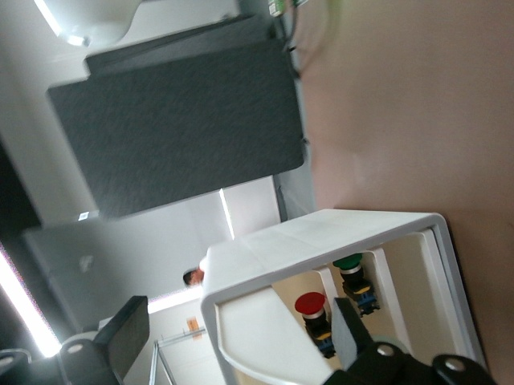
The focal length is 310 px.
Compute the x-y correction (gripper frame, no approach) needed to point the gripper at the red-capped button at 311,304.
7.3 centimetres right, then 8.8 centimetres down
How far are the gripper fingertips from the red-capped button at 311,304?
around 23.6 centimetres
